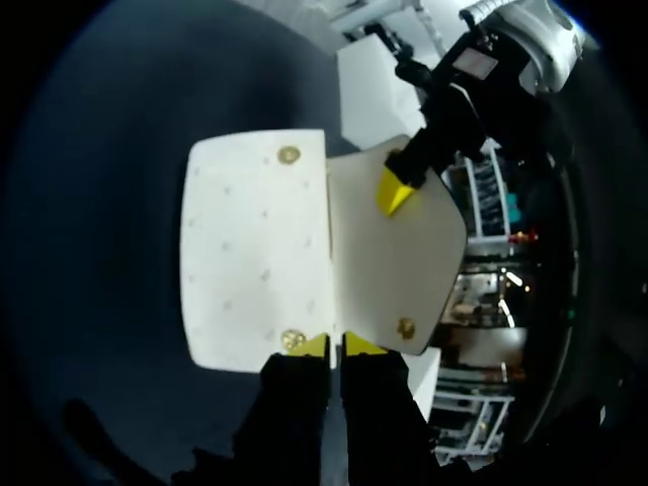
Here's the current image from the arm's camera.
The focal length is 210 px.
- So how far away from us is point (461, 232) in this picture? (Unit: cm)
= 13.0
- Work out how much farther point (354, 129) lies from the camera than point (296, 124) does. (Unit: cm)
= 9.8
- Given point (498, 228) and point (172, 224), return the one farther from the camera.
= point (498, 228)
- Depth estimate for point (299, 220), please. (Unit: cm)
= 20.4
